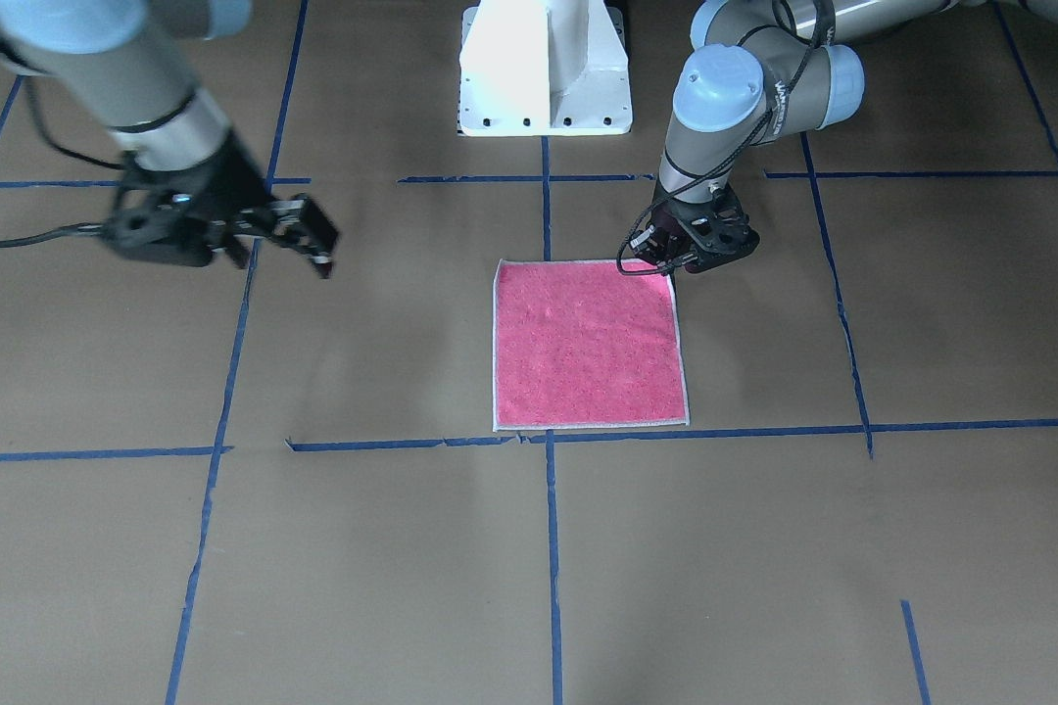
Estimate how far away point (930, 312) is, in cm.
92.9
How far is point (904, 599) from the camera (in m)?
0.77
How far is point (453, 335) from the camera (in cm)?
88.7
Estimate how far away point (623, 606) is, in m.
0.76
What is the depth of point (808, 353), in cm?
89.6
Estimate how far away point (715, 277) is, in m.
0.94
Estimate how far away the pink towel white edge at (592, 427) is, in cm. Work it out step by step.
Actual span: about 24.2 cm
Edges: (495, 431), (689, 423)
Apparent span = sqrt((689 - 495)^2 + (431 - 423)^2) = 194 px
Focal length: about 680 px
Distance from the camera = focal length * actual span / apparent span = 680 * 24.2 / 194 = 84.8 cm
